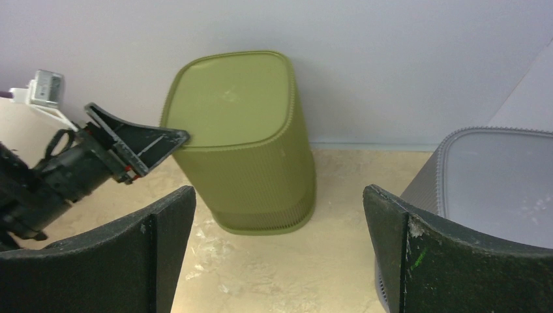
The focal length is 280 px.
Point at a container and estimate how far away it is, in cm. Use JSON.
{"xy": [279, 195], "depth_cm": 47.5}
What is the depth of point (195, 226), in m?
0.65
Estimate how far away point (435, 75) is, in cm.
51.5
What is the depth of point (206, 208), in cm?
66.5
